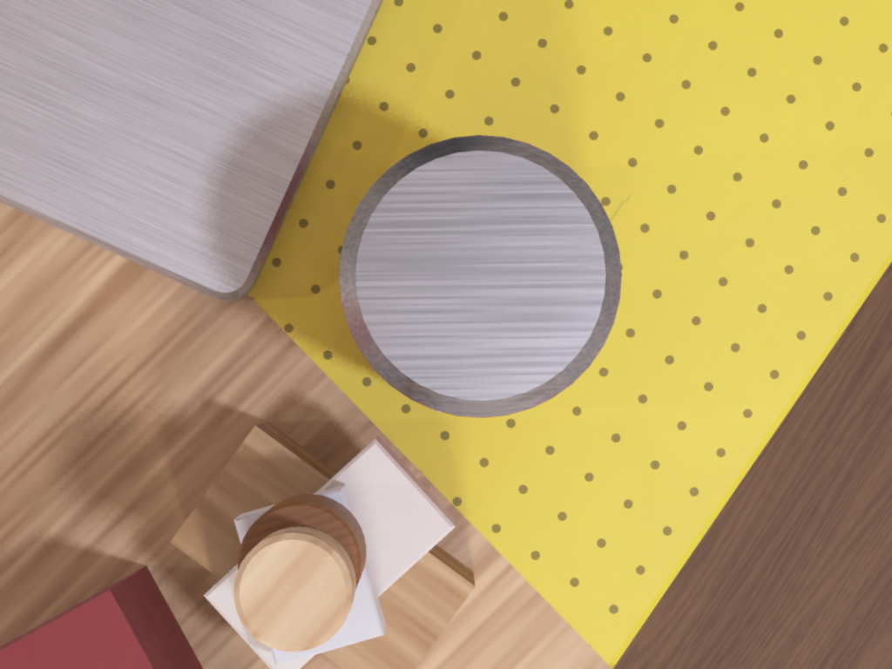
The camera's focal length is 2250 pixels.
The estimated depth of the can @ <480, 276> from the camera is 52.1 cm.
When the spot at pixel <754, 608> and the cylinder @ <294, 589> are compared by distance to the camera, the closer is the cylinder @ <294, 589>.
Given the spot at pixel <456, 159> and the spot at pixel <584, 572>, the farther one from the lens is the spot at pixel <584, 572>.
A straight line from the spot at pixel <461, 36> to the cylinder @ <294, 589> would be 21.1 cm long.
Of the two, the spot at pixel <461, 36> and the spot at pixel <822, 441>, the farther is the spot at pixel <822, 441>.
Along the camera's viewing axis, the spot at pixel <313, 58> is 63.1 cm out.
